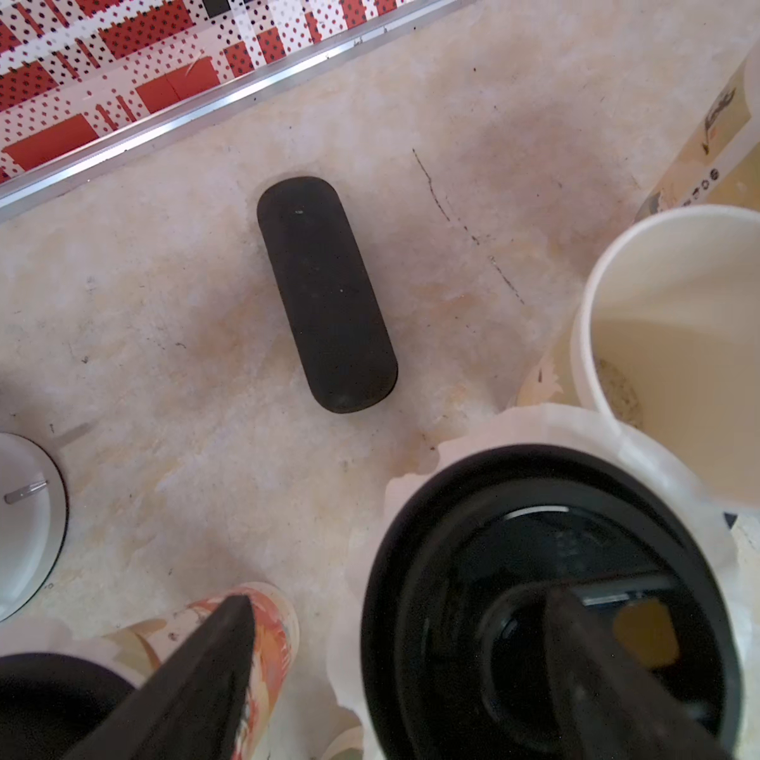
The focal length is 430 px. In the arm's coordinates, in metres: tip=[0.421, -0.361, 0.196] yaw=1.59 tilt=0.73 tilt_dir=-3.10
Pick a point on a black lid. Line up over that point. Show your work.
Black lid: pixel (531, 520)
Going straight down, the gripper lands at: (396, 617)
Gap right in the image ≈ 0.031 m
Gap up in the image ≈ 0.019 m
Image right, in the arm's axes = (cos(yaw), sin(yaw)) = (cos(1.59), sin(1.59)) = (-0.019, 1.000)
Image up, in the arm's axes = (-sin(yaw), cos(yaw)) = (-1.000, -0.019)
Move = gap right * image right + gap up * image up = 0.031 * (-0.019, 1.000) + 0.019 * (-1.000, -0.019) = (-0.020, 0.031) m
Goal = tip + move = (0.421, -0.361) + (-0.020, 0.031) = (0.401, -0.330) m
Length of the move = sqrt((-0.020)^2 + 0.031^2) = 0.037 m
Lined up already (within 0.02 m)? 0.037 >= 0.02, so no
